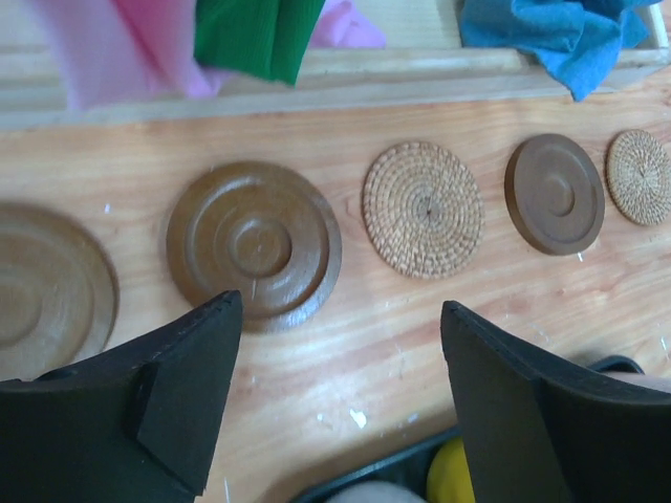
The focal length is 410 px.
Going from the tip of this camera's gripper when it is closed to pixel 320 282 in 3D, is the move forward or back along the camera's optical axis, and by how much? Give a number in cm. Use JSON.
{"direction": "forward", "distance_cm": 12.0}

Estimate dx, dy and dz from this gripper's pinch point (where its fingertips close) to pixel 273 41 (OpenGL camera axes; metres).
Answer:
(-0.027, 0.105, -0.015)

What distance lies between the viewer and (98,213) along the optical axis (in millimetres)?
235

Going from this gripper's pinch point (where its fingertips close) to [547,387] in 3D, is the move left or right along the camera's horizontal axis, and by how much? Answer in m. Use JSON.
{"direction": "right", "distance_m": 0.037}

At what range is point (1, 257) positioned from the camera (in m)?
0.21

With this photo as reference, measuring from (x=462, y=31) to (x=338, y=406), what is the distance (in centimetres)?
31.3

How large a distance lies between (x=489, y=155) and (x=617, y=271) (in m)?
0.18

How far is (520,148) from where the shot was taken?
0.35 meters

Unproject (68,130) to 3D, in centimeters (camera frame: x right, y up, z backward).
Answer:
(-15.8, 7.2, -23.4)

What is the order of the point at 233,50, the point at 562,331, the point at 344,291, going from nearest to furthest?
the point at 233,50
the point at 344,291
the point at 562,331

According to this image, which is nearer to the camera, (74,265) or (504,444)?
(504,444)

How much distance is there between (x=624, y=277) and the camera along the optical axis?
0.39m

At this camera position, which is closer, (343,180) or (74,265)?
(74,265)

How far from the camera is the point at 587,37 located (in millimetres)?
301

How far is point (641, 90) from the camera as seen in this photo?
0.44 m

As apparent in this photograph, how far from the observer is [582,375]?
8.0 centimetres

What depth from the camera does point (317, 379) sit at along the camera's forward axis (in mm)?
270

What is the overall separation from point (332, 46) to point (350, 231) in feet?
0.39

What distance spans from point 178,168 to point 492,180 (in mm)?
246

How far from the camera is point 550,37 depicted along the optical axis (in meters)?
0.30

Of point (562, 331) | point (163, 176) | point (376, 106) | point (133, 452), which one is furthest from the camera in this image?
point (562, 331)

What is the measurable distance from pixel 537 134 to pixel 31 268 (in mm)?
395

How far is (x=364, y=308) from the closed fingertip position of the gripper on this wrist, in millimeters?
142

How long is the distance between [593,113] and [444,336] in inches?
14.90

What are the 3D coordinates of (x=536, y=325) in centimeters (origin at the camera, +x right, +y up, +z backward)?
(16.4, -5.9, -34.4)

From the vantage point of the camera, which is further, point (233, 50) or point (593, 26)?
point (593, 26)

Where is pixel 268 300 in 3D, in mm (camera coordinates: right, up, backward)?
(-46, -28, -257)
